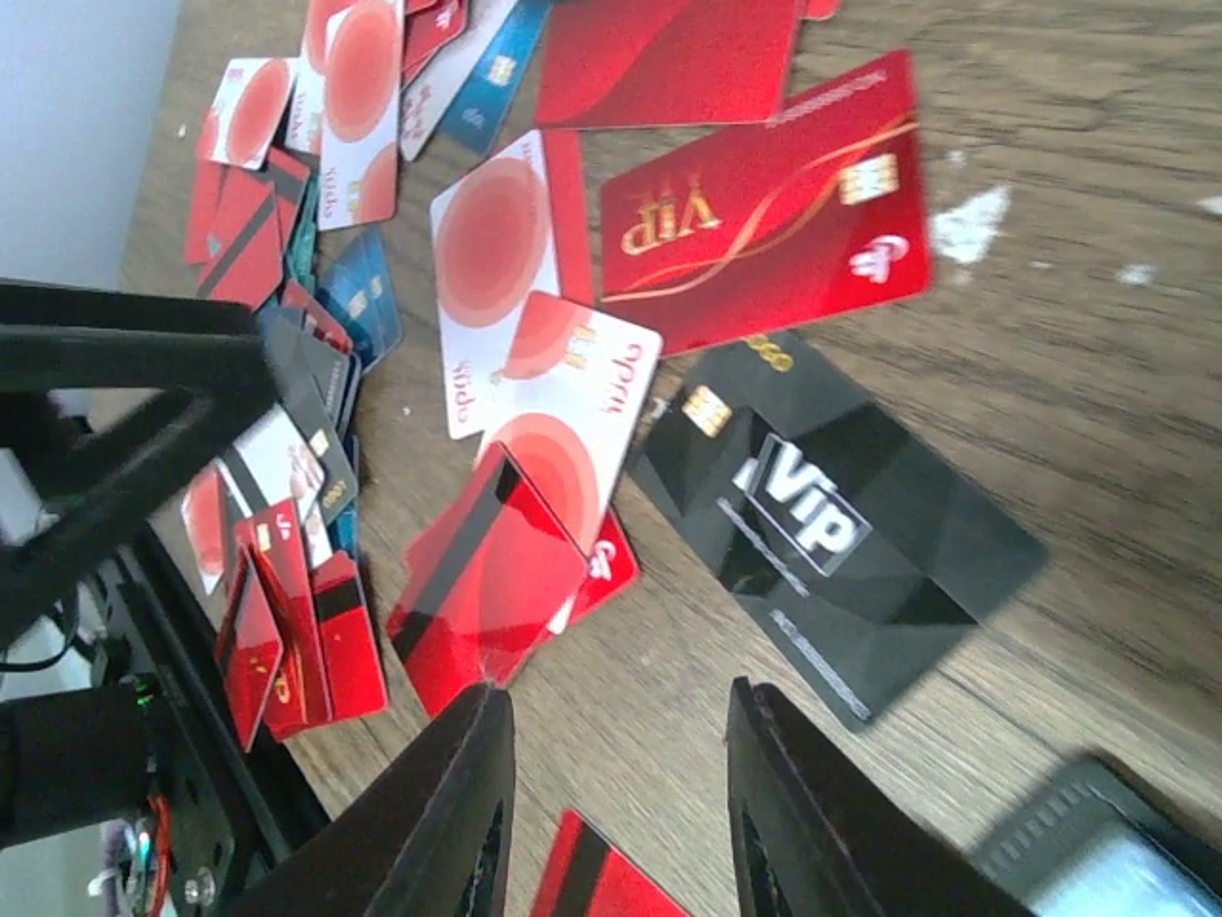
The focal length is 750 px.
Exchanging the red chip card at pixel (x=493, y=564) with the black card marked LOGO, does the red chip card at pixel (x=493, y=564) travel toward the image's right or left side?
right

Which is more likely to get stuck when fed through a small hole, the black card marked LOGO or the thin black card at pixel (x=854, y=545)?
the thin black card

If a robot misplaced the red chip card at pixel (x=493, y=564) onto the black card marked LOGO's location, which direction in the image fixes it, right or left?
left

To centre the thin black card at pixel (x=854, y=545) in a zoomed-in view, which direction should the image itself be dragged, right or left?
left

